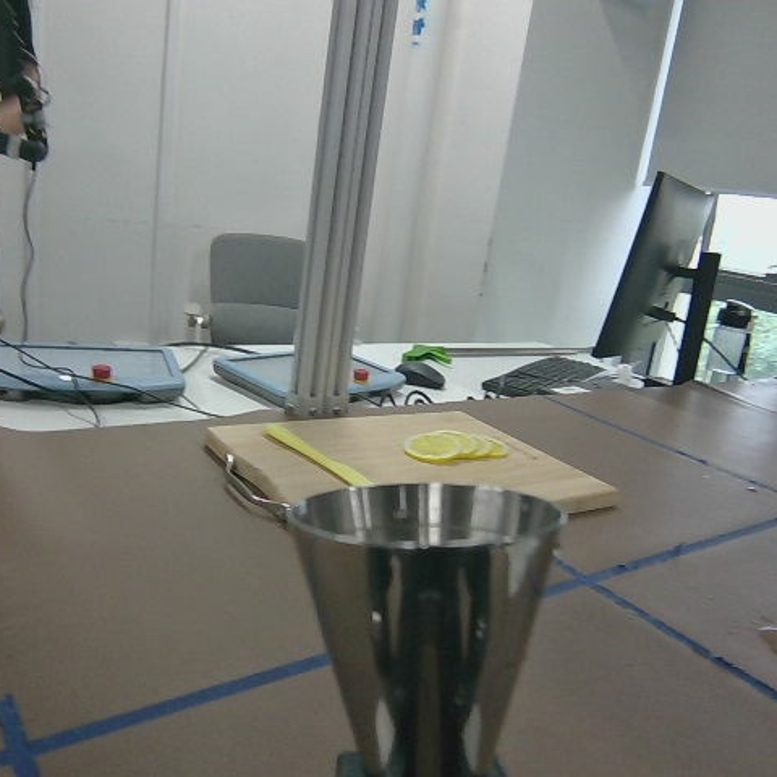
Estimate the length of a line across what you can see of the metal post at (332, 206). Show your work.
True size: about 5.8 cm
Opposite edges: (311, 204), (369, 211)
Apparent size = sqrt((369 - 311)^2 + (211 - 204)^2) = 58 px
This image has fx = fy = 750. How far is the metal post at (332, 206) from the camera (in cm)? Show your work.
Depth = focal length * true size / apparent size = 750 * 5.8 / 58 = 75.0 cm
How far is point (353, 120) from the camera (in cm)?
71.6
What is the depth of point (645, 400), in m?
1.20
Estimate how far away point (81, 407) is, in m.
0.91
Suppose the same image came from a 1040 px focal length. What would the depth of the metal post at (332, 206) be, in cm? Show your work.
Depth = focal length * true size / apparent size = 1040 * 5.8 / 58 = 104.0 cm
